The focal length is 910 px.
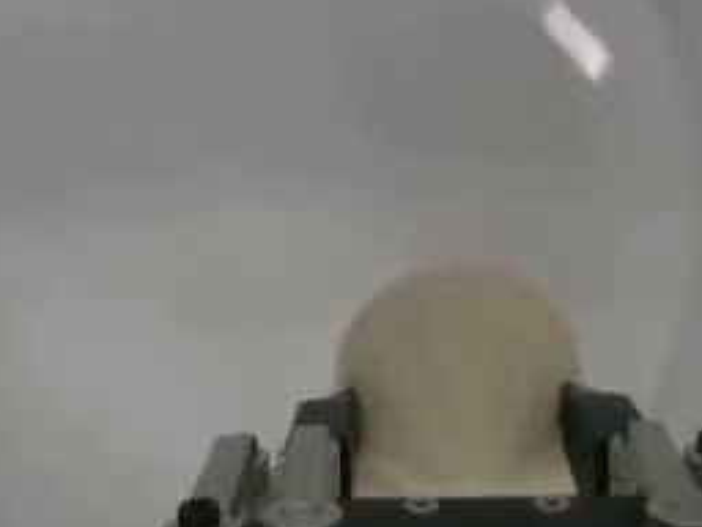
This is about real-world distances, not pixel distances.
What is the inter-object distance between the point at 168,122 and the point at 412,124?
9.1cm

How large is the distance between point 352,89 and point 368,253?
6.3cm

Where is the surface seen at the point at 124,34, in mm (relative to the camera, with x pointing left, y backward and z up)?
(79, -321, 81)

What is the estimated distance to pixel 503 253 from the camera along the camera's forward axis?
360mm

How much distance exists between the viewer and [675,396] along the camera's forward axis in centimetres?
39.0

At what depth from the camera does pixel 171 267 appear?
33.7cm

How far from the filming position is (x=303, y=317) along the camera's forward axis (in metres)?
0.350

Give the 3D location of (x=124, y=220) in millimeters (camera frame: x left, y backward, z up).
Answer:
(81, -331, 16)

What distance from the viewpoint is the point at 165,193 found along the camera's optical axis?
1.093 feet

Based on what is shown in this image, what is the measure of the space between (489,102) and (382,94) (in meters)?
0.043

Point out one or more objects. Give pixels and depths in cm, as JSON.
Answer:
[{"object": "plate", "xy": [91, 177], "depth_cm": 32.7}]

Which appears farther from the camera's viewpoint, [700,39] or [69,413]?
[700,39]

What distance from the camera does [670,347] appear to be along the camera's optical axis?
14.33 inches

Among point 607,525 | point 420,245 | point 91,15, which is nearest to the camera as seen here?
point 607,525

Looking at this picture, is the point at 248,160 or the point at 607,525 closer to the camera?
the point at 607,525

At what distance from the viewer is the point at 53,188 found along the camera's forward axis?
0.324 m

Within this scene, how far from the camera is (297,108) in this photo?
338 mm

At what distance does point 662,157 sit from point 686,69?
0.046 meters
